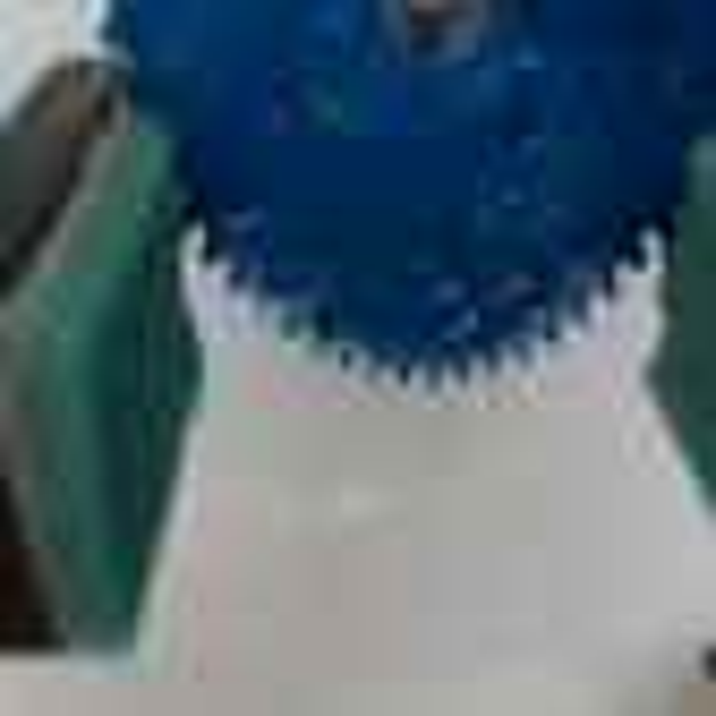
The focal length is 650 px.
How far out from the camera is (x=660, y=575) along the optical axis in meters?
0.324

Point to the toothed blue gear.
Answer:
(387, 191)

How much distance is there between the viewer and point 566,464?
0.313 metres

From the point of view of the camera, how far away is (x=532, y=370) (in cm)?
30.4

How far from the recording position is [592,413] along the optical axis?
0.307 metres

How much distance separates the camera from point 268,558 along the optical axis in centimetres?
33.6
